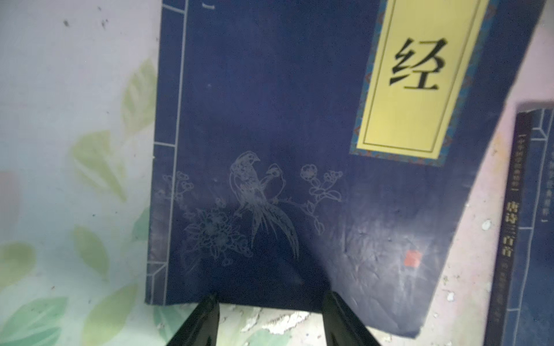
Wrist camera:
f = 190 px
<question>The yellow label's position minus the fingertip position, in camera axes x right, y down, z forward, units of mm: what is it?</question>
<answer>(65, -109, -16)</answer>
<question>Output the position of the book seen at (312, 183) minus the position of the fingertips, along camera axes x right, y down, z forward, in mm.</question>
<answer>(20, -51, -3)</answer>
